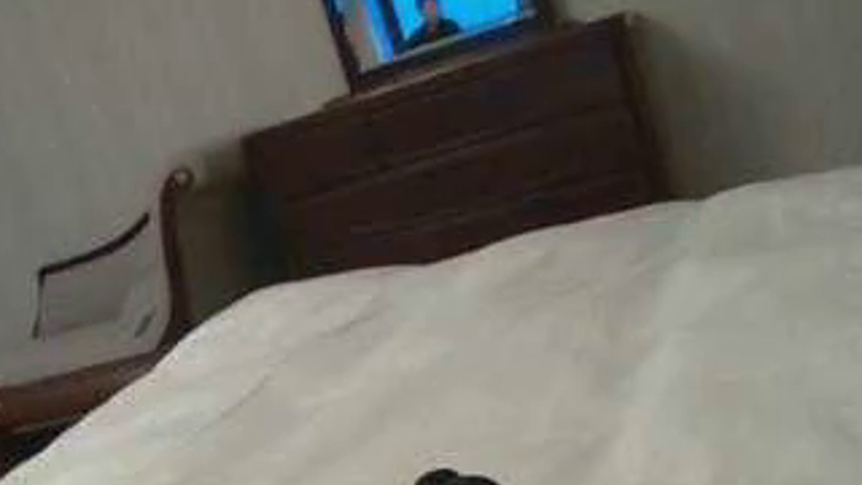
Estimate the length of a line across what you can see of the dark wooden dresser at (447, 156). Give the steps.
Actual size ≈ 111.1 cm
Edges: (266, 205), (641, 105)
Apparent size = √((641 − 266)² + (205 − 105)²) = 388 px
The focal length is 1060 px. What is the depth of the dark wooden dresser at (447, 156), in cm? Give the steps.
Depth = focal length × actual size ÷ apparent size = 1060 × 111.1 ÷ 388 = 303.5 cm
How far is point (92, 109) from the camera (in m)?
3.789
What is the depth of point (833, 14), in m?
3.047
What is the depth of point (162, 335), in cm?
306.7
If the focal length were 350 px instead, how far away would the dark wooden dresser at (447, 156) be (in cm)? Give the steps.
Depth = focal length × actual size ÷ apparent size = 350 × 111.1 ÷ 388 = 100.2 cm
